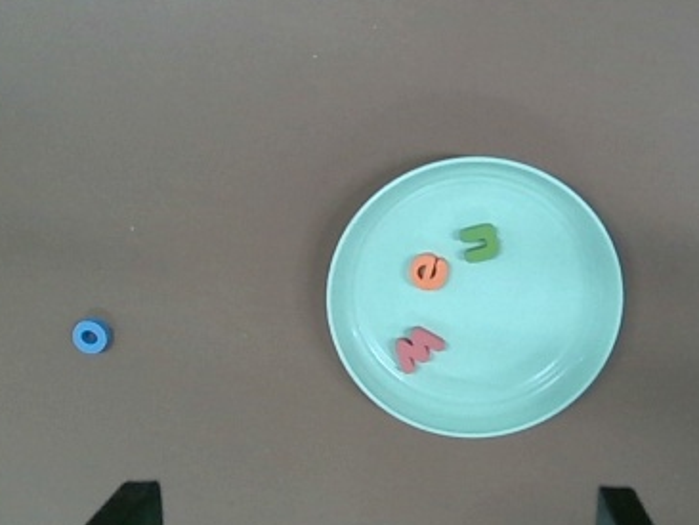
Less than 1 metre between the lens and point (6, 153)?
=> Yep
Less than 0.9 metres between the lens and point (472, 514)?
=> Yep
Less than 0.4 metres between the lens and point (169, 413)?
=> Nope
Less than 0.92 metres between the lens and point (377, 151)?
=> Yep
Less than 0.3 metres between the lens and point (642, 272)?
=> Nope
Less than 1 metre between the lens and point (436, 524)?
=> Yep
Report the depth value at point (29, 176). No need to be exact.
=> 0.53 metres
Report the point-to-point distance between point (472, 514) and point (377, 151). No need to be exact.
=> 0.29 metres
